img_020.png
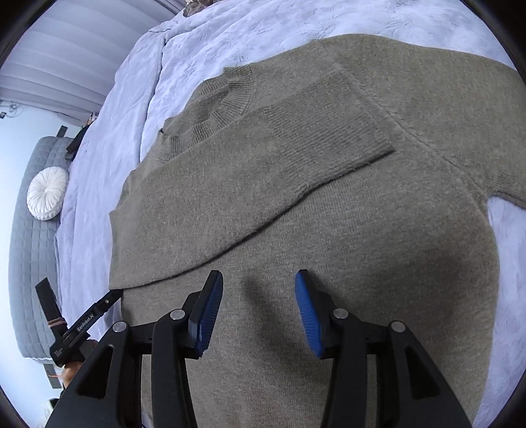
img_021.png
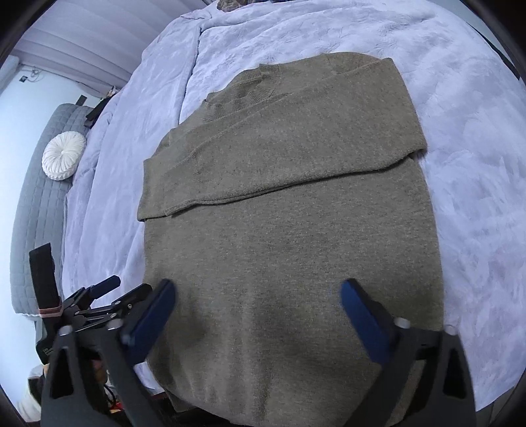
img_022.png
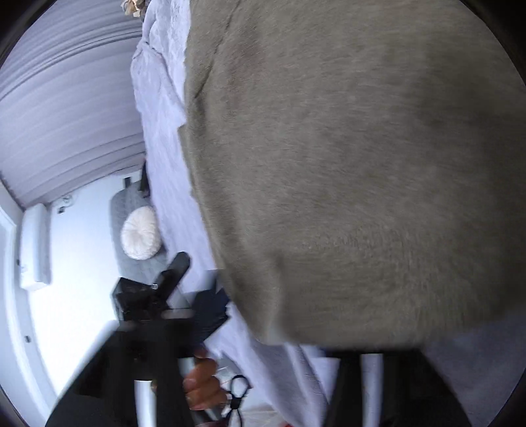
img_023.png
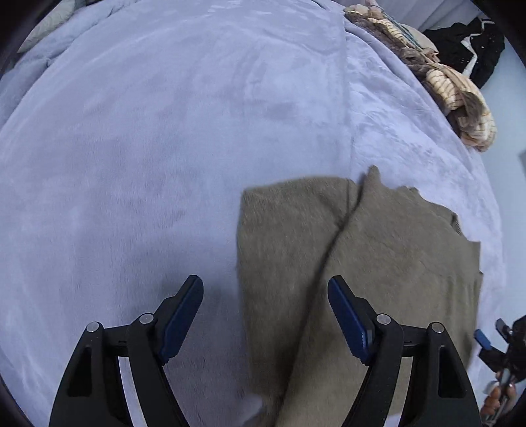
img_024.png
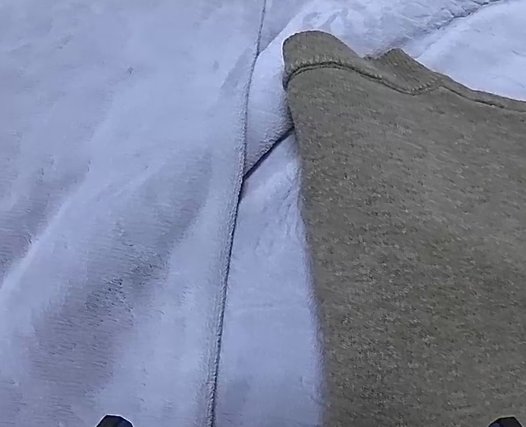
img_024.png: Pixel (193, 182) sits 22.3 centimeters from the camera.
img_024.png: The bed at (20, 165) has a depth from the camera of 24.5 centimeters.
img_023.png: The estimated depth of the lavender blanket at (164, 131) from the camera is 14.5 centimeters.
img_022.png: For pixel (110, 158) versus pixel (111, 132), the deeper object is pixel (110, 158).
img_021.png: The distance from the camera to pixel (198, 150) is 28.9 centimeters.
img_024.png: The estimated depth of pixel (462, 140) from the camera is 20.0 centimeters.
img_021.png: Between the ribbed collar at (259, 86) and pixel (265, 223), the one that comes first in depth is pixel (265, 223).
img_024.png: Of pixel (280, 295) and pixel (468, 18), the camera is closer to pixel (280, 295).
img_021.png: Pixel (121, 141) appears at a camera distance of 49.9 centimeters.
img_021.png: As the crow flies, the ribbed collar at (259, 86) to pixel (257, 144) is 11.7 centimeters.
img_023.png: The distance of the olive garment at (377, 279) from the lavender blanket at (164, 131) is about 23.0 centimeters.
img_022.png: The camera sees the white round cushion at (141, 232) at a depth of 115.6 centimeters.
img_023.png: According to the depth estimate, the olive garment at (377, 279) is 15.8 centimeters from the camera.
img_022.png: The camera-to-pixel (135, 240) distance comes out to 114.4 centimeters.
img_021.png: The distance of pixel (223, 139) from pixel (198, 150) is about 4.6 centimeters.
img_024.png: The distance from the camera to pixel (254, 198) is 22.1 centimeters.
